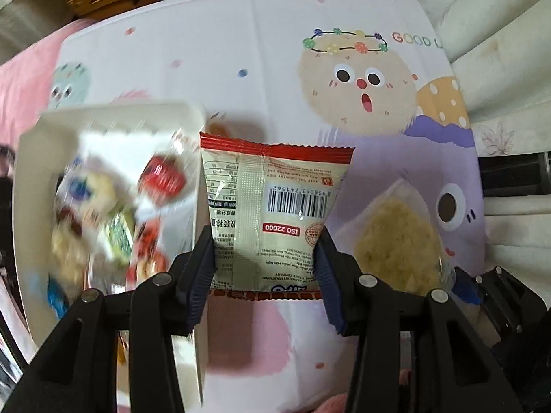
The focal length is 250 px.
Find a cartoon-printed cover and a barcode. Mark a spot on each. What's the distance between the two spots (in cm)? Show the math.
Cartoon-printed cover: pixel (295, 64), depth ~ 29.4 cm
Barcode: pixel (311, 205), depth ~ 10.0 cm
Gap across the image ~ 15.0 cm
Depth gap = 29.4 - 10.0 = 19.4 cm
Total distance = sqrt(gap across the image**2 + depth gap**2) = sqrt(15.0**2 + 19.4**2) = 24.5 cm
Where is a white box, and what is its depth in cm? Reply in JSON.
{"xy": [51, 145], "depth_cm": 24.7}
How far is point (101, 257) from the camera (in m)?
0.251
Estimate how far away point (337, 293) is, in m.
0.074
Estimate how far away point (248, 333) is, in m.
0.256
